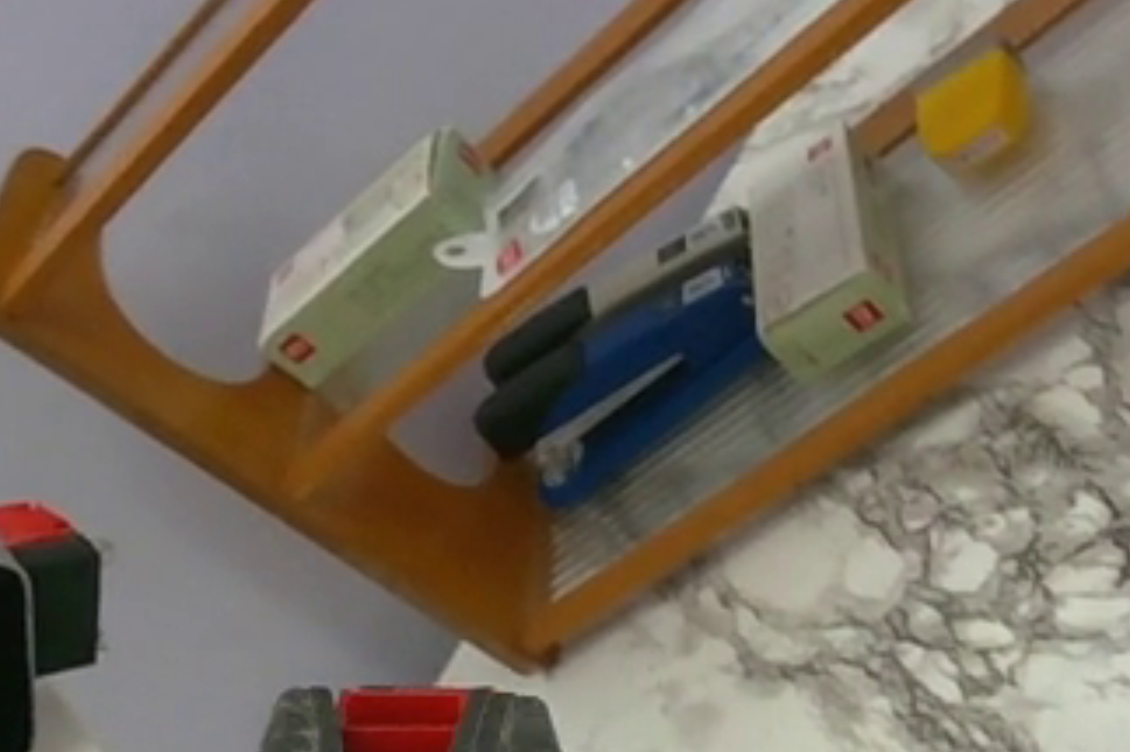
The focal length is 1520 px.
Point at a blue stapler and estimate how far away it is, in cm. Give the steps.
Pixel: (631, 351)
Endpoints: (493, 449), (749, 279)
Span in pixels = sqrt((749 - 493)^2 + (449 - 279)^2) = 307 px
Physical span: about 14.9 cm
Depth = focal length * physical span / span in pixels = 1520 * 14.9 / 307 = 73.8 cm
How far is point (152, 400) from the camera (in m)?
0.596
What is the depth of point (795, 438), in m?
0.652
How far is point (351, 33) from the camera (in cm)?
76.1
